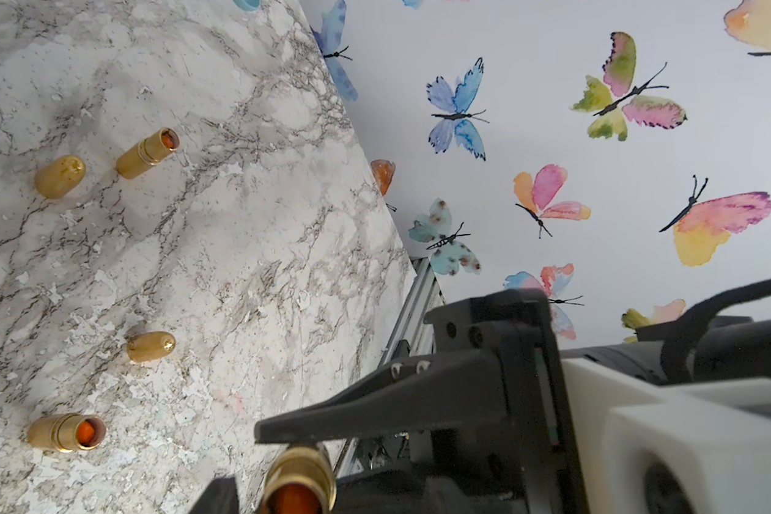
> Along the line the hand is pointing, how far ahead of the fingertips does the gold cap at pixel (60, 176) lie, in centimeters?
Approx. 19.0 centimeters
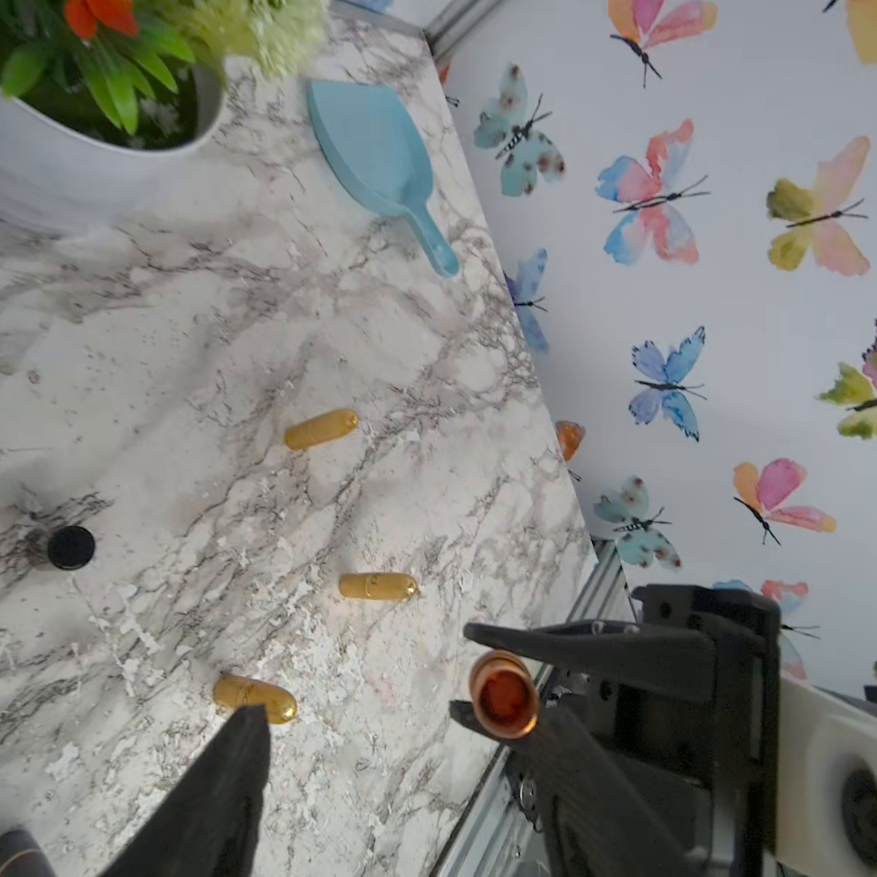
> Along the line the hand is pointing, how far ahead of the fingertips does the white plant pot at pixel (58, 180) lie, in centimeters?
Approx. 18.2 centimeters
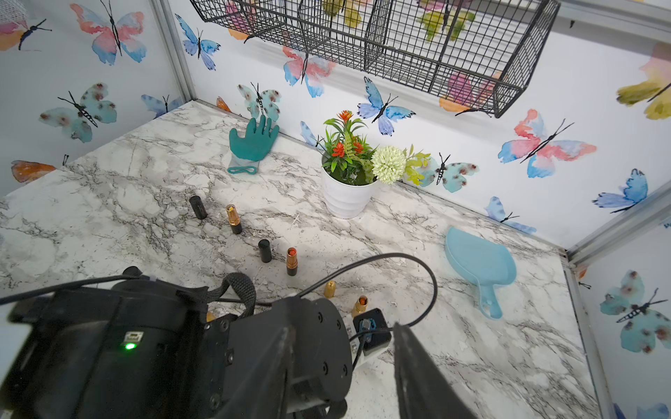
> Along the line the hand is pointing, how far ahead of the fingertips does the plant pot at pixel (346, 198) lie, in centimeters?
Approx. 35.7 centimeters
